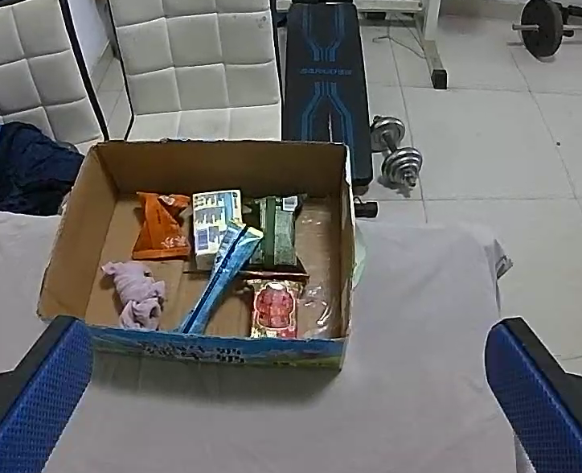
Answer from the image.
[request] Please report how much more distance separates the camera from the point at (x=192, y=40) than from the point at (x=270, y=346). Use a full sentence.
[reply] The range offset of the point at (x=192, y=40) beyond the point at (x=270, y=346) is 603 millimetres.
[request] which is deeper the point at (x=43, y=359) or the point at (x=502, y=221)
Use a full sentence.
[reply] Between the point at (x=43, y=359) and the point at (x=502, y=221), the one lying at greater depth is the point at (x=502, y=221).
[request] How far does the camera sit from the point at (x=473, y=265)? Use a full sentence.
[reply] The point at (x=473, y=265) has a depth from the camera of 613 millimetres.
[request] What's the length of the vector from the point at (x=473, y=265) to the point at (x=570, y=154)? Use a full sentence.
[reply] The point at (x=570, y=154) lies at a distance from the point at (x=473, y=265) of about 1365 millimetres.
